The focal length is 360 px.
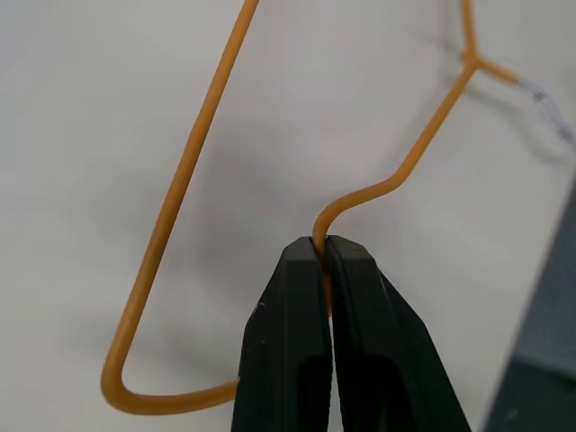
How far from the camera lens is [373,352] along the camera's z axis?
6.0cm

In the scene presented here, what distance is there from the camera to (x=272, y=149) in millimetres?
125

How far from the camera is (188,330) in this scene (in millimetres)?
100

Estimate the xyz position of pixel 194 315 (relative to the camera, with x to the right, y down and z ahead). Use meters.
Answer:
(-0.026, 0.029, 0.102)

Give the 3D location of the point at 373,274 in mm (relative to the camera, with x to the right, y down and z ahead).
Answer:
(19, 12, 74)

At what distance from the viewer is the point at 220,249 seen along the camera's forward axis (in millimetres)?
114

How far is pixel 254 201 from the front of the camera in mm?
122

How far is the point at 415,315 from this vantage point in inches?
2.71

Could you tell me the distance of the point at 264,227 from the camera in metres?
0.123

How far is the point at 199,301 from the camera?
0.344 ft

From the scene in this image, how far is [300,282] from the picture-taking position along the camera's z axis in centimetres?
7.1

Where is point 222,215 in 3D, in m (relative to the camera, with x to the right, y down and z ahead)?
(-0.020, 0.000, 0.116)
